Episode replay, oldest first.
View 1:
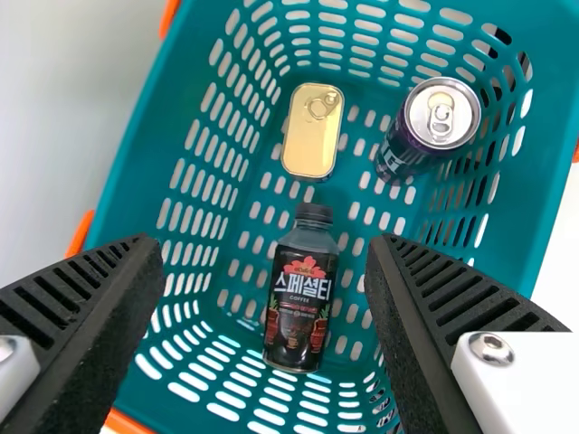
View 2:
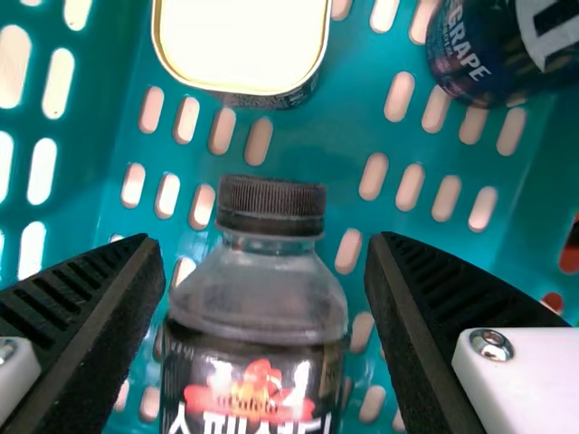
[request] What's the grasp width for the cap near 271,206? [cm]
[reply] 1.8 centimeters
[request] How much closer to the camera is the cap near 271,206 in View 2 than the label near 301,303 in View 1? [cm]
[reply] 22.2 centimeters
